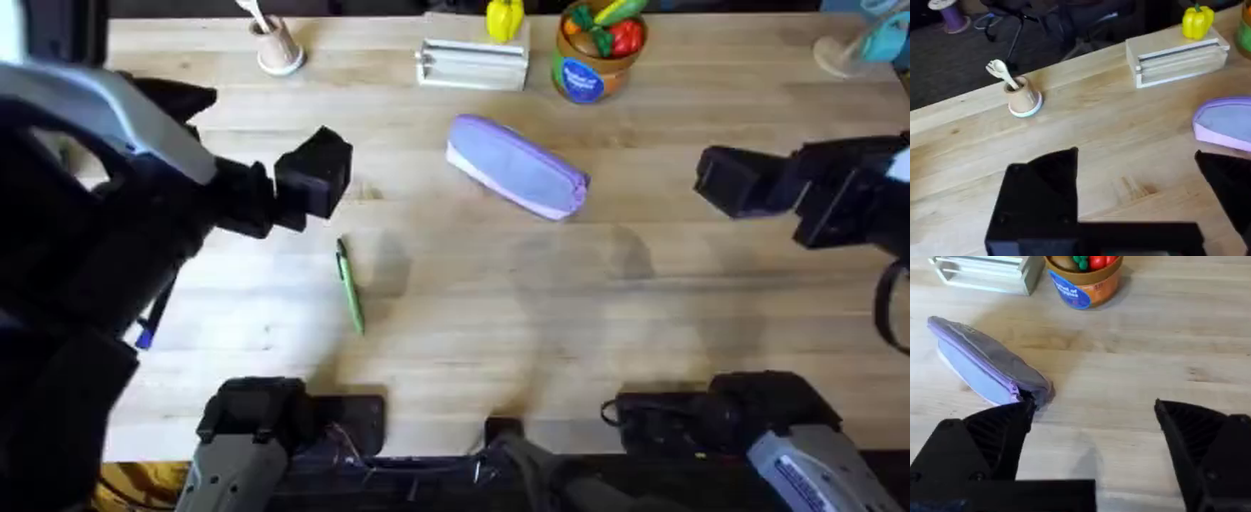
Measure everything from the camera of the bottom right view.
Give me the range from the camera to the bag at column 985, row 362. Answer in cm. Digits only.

36.4

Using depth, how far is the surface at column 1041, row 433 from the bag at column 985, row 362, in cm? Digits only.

13.7

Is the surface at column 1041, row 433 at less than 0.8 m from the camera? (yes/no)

Yes

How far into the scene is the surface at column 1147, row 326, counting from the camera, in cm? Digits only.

48.6

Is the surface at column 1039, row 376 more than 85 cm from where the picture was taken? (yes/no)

No

